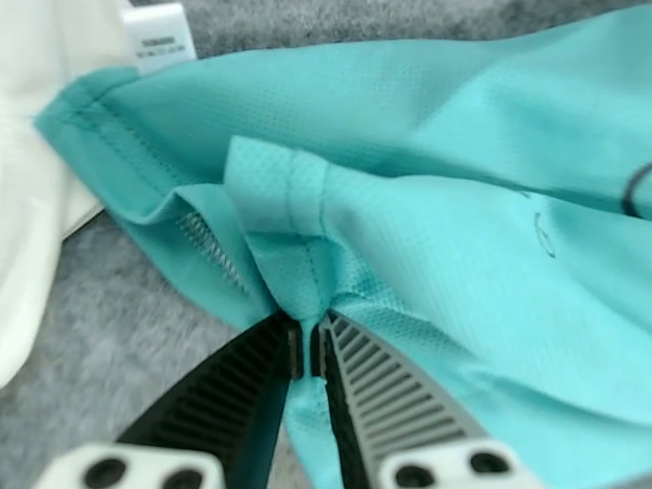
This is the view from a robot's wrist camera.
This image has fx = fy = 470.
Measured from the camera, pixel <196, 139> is 12.3 cm away.
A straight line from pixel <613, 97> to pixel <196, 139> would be 10.7 cm long.
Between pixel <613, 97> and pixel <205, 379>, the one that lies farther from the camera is pixel <613, 97>.
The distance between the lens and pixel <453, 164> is 12.7 cm.
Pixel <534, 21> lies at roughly 13.4 cm from the camera.
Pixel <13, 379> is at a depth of 14.0 cm.
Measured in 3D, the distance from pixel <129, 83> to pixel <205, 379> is 7.6 cm.
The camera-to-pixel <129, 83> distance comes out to 12.0 cm.
